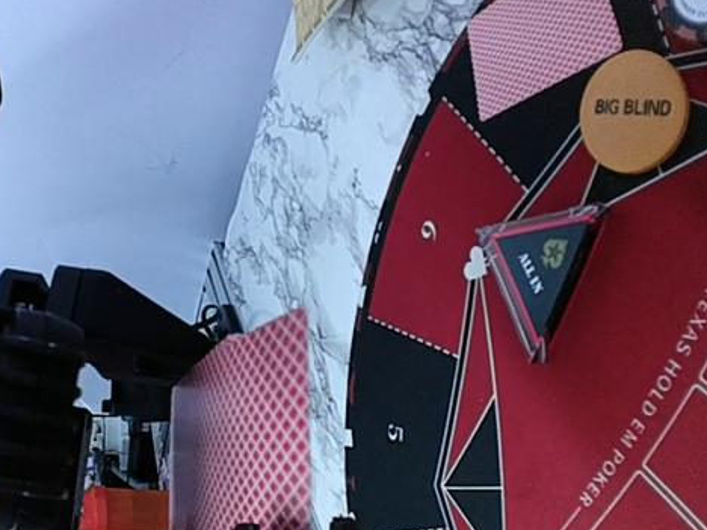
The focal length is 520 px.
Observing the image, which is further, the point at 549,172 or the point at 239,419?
the point at 549,172

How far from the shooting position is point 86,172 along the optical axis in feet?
1.839

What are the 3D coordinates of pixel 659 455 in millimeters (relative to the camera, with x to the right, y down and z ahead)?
(109, 64, 153)

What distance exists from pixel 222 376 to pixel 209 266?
1.961ft

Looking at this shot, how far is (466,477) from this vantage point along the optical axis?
0.776ft

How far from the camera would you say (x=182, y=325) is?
6.24 inches

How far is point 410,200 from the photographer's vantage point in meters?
0.305

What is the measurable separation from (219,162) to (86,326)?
51.6 centimetres

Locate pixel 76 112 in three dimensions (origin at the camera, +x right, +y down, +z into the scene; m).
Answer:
(-0.309, -0.176, 0.514)

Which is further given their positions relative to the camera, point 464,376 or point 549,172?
point 464,376

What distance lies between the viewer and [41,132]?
0.507 metres

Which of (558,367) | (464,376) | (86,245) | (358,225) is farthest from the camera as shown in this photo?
(86,245)

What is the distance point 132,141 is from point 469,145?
44.7 centimetres

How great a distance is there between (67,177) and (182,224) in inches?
6.47

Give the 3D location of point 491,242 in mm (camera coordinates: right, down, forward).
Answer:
(64, -10, 235)

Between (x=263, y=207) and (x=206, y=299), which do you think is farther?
(x=206, y=299)

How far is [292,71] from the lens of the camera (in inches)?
19.54

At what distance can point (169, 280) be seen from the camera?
697 millimetres

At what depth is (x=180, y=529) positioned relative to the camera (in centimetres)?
14.9

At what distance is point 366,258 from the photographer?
1.134 feet

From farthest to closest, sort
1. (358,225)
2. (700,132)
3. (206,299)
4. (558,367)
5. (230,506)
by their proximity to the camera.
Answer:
1. (206,299)
2. (358,225)
3. (558,367)
4. (700,132)
5. (230,506)

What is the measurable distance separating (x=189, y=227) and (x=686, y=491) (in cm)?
63.0
